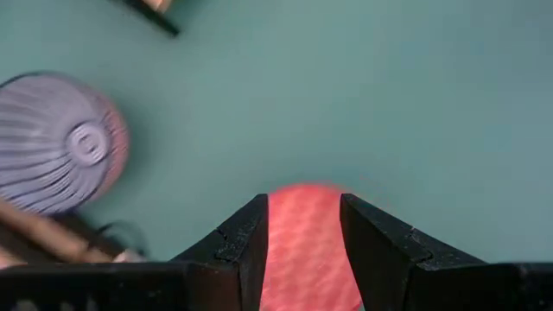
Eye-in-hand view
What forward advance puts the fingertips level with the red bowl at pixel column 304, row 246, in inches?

4.3 inches.

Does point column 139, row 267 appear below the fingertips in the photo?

Yes.

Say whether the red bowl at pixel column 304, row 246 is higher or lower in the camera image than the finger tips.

Lower.

